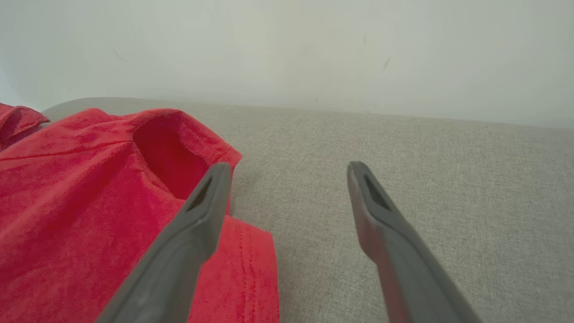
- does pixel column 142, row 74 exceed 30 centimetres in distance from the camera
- Yes.
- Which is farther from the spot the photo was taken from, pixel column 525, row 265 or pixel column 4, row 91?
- Pixel column 4, row 91.
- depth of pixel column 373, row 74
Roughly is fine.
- 42 centimetres.
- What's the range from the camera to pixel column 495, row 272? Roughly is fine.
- 16 centimetres.
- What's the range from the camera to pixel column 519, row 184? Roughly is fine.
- 20 centimetres.
